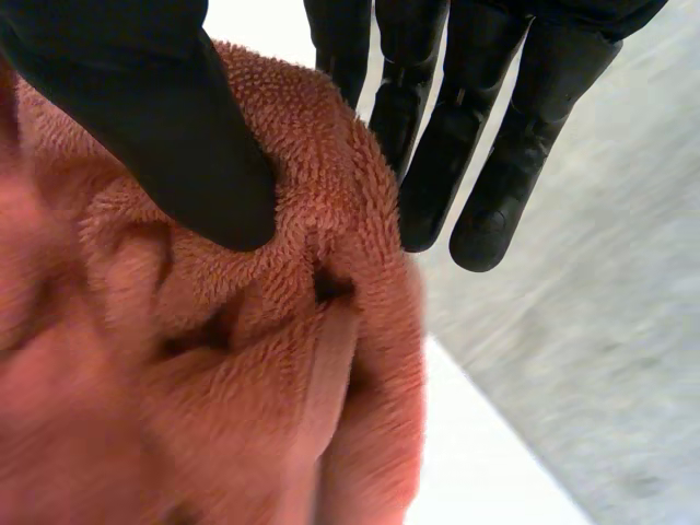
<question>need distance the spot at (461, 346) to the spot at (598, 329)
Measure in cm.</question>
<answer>It's about 16.5 centimeters.</answer>
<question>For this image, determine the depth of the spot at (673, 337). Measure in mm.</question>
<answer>450 millimeters, roughly.</answer>
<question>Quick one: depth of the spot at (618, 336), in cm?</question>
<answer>The depth is 47.8 centimeters.</answer>
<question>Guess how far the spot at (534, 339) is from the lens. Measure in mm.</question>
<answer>It's about 527 millimeters away.</answer>
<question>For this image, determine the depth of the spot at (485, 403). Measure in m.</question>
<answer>The depth is 0.530 meters.</answer>
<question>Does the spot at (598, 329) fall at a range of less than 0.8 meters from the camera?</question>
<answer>yes</answer>
